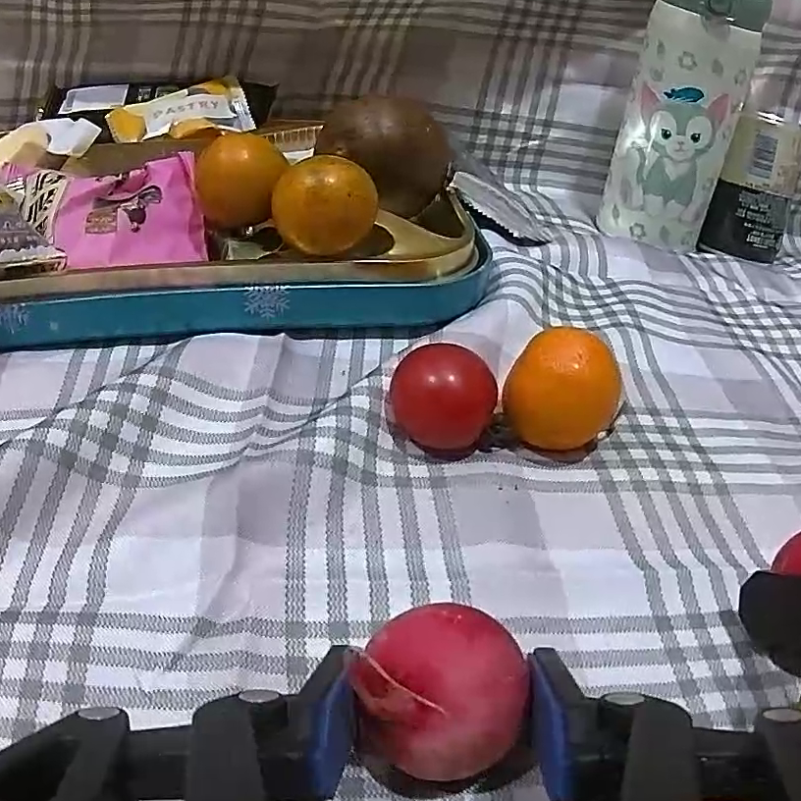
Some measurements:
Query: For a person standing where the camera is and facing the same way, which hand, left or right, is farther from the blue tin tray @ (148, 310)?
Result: right
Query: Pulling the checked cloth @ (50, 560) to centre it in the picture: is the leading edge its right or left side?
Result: right
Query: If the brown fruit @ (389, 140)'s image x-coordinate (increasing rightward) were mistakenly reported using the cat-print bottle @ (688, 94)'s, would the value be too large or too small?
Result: too large
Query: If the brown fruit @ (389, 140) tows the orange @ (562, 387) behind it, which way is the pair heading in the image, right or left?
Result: left
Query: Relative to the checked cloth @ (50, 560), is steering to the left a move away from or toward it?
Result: toward
